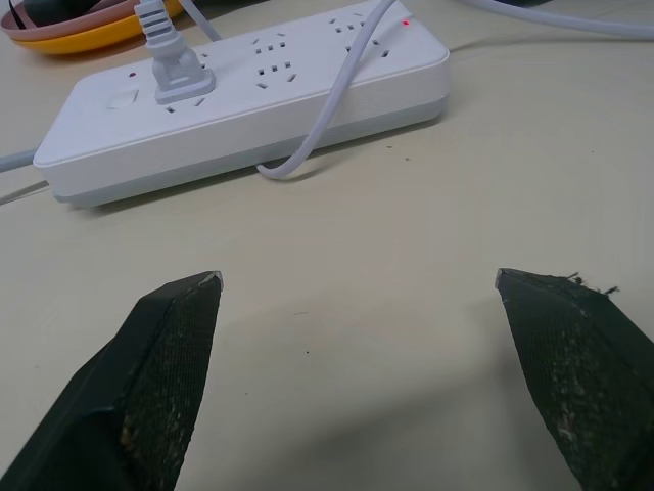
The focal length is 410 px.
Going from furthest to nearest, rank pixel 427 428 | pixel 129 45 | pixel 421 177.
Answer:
pixel 129 45 > pixel 421 177 > pixel 427 428

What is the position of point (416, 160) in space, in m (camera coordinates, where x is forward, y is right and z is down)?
(0.188, 0.042, -0.041)

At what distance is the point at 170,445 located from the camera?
68 millimetres

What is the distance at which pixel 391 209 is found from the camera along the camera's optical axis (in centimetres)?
16.9

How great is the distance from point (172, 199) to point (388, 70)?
0.12 meters

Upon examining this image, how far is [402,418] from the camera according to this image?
106mm

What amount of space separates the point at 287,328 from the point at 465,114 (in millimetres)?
147

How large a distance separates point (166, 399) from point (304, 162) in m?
0.15

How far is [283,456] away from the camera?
0.325 ft

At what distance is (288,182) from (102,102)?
110mm

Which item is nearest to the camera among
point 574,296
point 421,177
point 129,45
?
point 574,296

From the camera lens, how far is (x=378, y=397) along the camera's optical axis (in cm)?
11.1

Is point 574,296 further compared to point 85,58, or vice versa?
point 85,58

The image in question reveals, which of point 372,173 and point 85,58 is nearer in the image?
point 372,173

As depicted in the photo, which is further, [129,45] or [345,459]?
[129,45]

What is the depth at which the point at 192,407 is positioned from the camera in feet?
0.26

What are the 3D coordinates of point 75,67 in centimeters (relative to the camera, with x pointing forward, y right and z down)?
(35.6, -22.6, -16.2)

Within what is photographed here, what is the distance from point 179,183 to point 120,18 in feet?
0.80

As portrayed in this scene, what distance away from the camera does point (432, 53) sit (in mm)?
184

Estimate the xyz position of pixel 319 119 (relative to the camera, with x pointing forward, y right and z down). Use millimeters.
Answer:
(176, -3, -56)

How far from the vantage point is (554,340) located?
3.00 inches

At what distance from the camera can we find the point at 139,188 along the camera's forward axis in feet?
0.65
